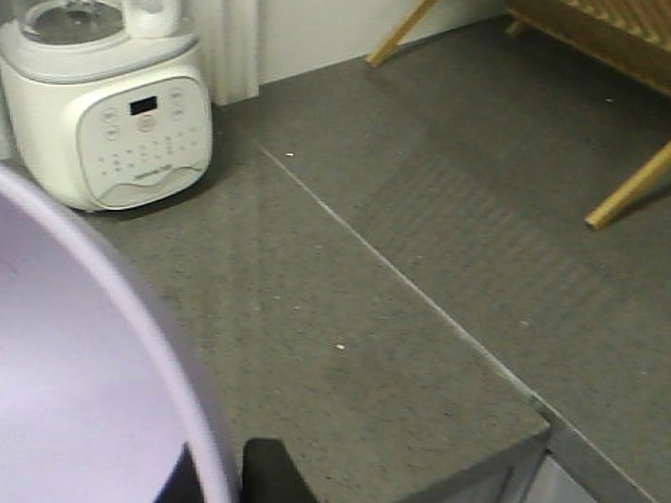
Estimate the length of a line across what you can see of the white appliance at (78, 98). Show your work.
Actual size ≈ 21.4 cm
Edge pixels: (11, 111), (200, 75)
Size in the image = √((200 − 11)² + (111 − 75)²) = 192 px
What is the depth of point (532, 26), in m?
1.030
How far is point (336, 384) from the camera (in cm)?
61.2
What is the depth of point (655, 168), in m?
0.721
